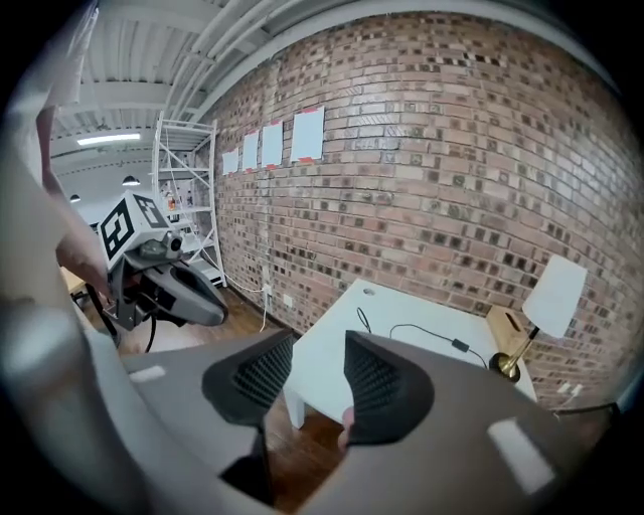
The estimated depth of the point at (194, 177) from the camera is 1694mm.
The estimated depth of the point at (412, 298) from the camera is 635mm.
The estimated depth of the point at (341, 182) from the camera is 700mm.
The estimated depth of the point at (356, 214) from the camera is 707mm.
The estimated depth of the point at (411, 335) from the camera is 431mm.
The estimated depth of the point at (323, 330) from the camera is 450mm.
